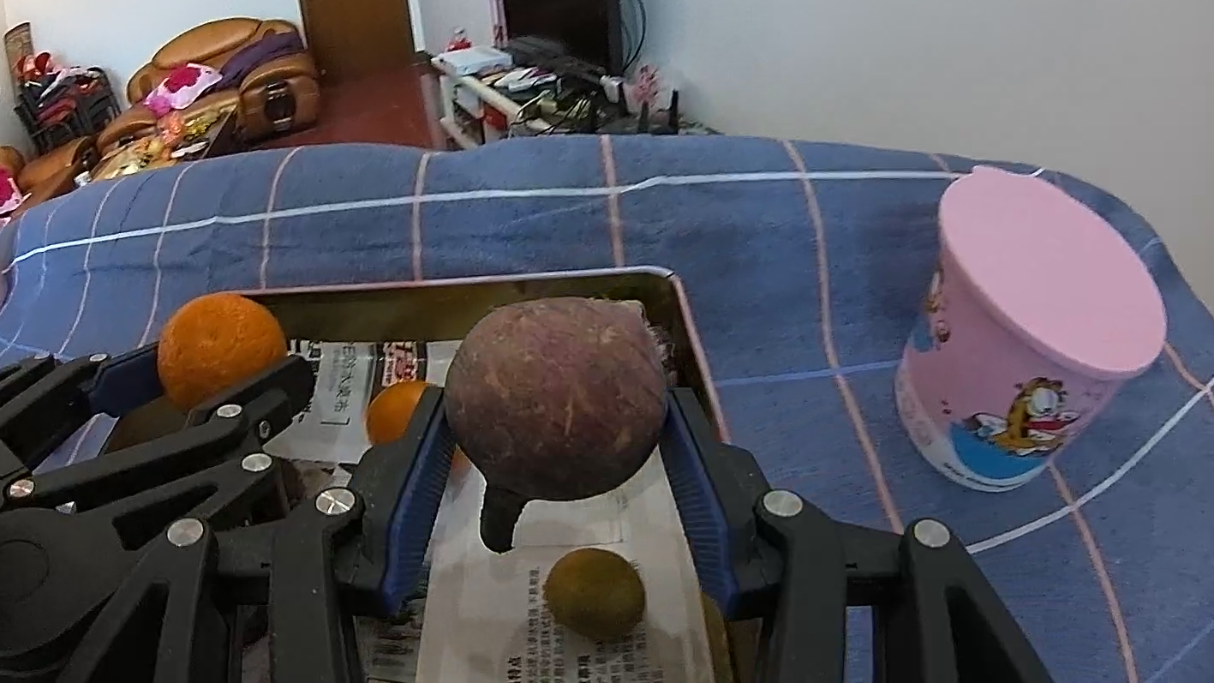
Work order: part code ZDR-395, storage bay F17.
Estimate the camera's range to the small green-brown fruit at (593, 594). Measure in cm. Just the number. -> 11.6
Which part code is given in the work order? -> The part code is ZDR-395.
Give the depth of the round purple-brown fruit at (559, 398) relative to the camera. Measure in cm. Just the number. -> 8.9
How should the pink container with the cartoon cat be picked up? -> Grip it gently around its sides and keep it upright, so it isn't squashed or tipped over.
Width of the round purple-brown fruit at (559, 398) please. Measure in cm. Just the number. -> 4.2
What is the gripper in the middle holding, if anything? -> A round purplish-brown root or fruit
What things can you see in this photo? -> There are black and blue grippers, a large purplish-brown root or fruit, orange fruits, a small greenish-brown fruit, a tray lined with printed paper, a pink container, a blue checked cloth, and a brown sofa in the background.
